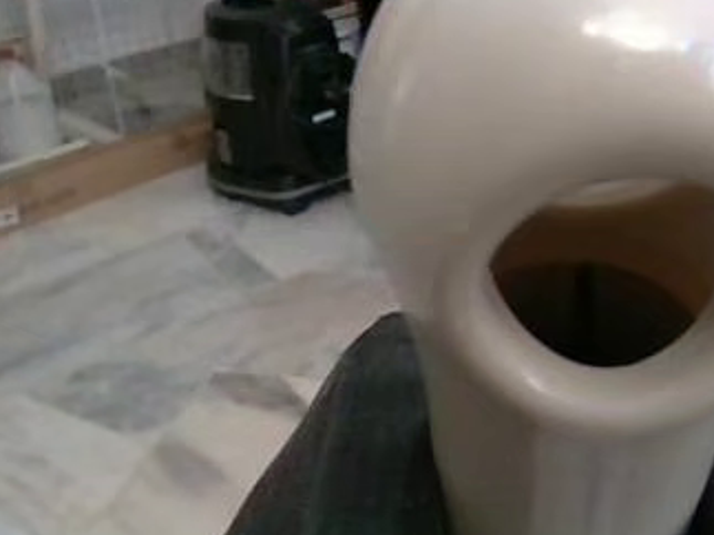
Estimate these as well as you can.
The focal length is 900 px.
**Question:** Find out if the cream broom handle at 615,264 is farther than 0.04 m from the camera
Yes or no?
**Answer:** Yes.

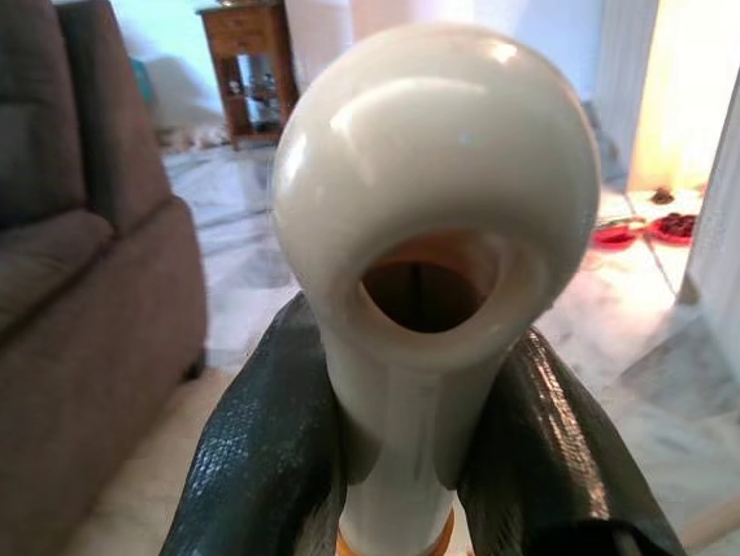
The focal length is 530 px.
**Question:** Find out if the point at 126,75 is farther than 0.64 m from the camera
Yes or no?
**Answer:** Yes.

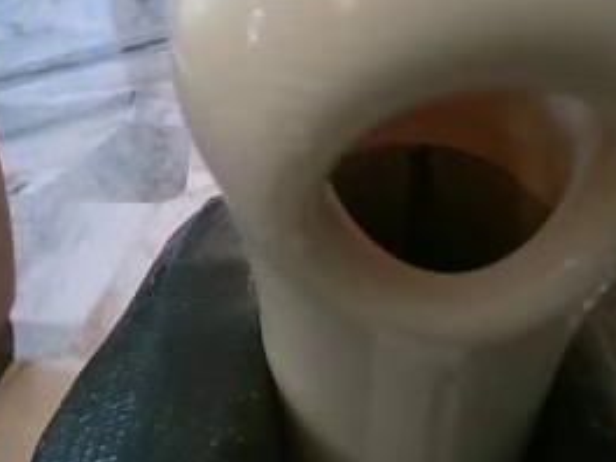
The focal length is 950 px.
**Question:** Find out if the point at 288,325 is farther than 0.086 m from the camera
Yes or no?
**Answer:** No.

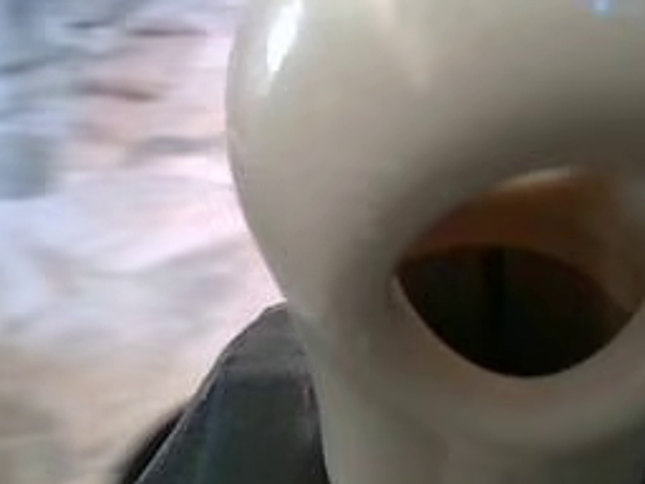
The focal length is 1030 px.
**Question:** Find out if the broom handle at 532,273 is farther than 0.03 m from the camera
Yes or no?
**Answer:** Yes.

